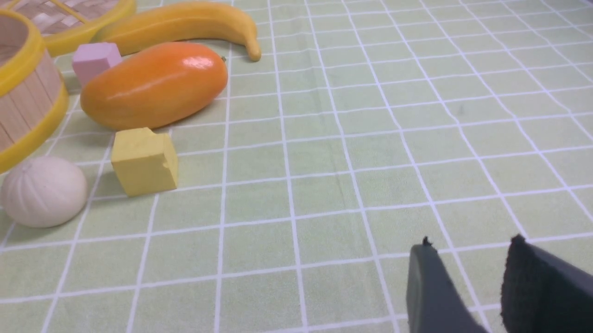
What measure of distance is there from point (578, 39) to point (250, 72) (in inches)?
13.37

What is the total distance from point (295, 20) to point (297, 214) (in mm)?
309

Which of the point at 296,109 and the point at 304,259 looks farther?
the point at 296,109

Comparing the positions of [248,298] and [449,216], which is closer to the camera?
[248,298]

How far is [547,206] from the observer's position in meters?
0.284

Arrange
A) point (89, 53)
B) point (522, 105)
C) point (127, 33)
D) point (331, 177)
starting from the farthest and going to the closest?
point (127, 33) > point (89, 53) > point (522, 105) > point (331, 177)

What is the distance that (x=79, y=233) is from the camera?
11.25 inches

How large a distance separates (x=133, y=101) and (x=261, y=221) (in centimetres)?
15.1

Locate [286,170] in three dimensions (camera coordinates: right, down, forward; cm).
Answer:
(-1.4, -0.2, 32.2)

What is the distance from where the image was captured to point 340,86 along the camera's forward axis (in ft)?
1.324

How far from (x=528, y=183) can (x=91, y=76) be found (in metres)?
0.390

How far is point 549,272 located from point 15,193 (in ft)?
0.972

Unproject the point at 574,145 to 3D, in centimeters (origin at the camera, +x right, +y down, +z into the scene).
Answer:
(20.6, -2.2, 32.3)

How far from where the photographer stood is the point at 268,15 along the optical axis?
0.524 m

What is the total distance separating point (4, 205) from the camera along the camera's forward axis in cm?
27.2

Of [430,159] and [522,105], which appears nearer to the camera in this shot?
[430,159]

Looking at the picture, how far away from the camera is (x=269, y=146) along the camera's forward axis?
34.4 cm

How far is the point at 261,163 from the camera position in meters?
0.329

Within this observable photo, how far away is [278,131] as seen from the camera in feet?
1.176

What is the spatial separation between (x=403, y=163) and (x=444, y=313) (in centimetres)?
24.7

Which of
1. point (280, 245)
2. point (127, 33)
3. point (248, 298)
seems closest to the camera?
point (248, 298)

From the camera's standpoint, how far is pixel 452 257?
10.24 inches

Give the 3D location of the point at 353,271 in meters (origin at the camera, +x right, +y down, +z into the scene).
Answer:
(0.029, 0.059, 0.255)
